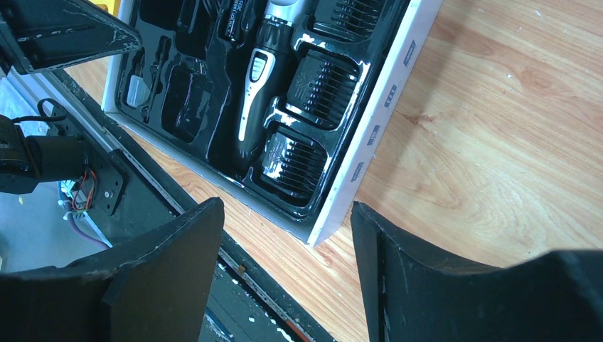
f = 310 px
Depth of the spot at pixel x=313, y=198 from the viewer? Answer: 22.1 cm
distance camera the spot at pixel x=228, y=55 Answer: 25.4 cm
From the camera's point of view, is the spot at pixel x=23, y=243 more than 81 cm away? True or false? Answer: False
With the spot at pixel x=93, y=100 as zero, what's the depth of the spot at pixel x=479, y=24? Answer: -23.1 cm
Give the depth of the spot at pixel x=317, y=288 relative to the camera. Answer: 28.6 cm
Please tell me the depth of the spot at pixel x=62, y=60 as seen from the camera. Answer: 23.2 cm
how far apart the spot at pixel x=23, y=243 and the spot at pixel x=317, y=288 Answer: 61.3 cm
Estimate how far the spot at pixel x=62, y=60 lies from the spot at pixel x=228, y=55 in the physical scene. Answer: 12.5 cm
